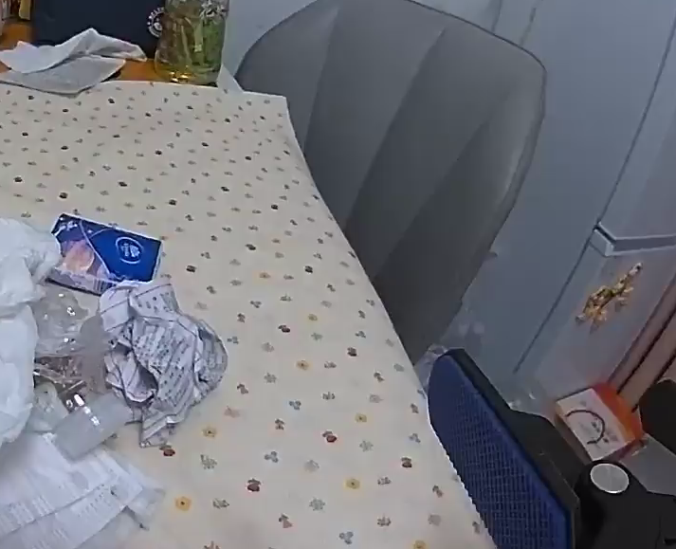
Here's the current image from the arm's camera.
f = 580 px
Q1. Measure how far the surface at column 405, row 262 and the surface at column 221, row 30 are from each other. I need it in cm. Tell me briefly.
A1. Roughly 38.7 cm in a straight line.

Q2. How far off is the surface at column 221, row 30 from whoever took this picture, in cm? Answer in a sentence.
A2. It's roughly 68.4 cm from the lens.

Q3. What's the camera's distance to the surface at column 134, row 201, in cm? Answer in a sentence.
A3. That's 44.6 cm.

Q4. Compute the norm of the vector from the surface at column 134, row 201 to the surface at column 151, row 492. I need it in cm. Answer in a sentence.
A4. It comes to 27.1 cm.

